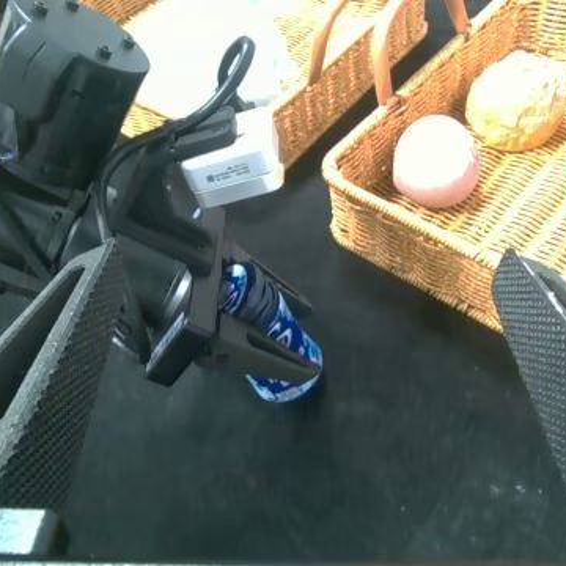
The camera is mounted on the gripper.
If every pixel's x were replaced by width minus x, which side would the pink ball land on, right or left?
Answer:
Left.
Held up as a printed transparency and seen from its reverse side, which side of the bottle at <253, 304> would the pink ball be on, left or right?
Answer:
Left.
Reading the photo row by row from the top, which of the bottle at <253, 304> or the pink ball would you reach first?
Answer:
The pink ball.
Treating the picture as a map oriented with north at the top, which is further south: the bottle at <253, 304> or the pink ball?
Answer:
The bottle.
